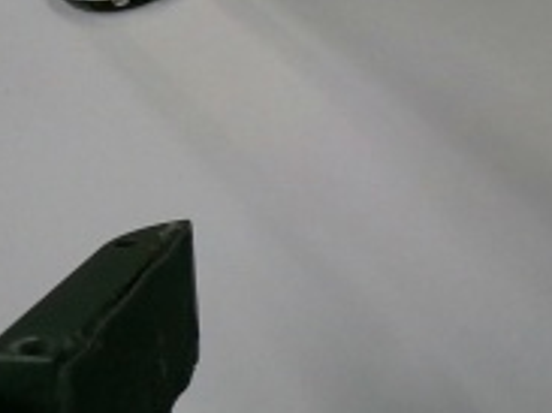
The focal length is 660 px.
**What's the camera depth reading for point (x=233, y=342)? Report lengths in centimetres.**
17.0 cm

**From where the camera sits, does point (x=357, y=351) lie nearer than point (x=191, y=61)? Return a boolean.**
True

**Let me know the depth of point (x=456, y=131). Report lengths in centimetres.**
19.1 cm

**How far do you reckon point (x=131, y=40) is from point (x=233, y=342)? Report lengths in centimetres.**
12.8 cm

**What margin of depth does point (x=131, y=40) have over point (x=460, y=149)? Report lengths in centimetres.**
6.1 cm

